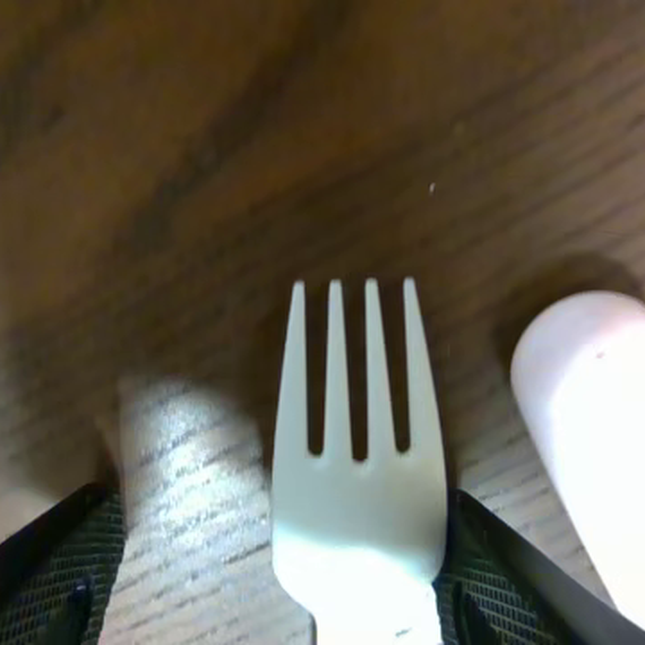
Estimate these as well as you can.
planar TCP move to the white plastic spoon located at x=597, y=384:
1.7 inches to the right; 1.2 inches up.
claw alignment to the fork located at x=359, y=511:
0.5 inches to the right; 0.4 inches up.
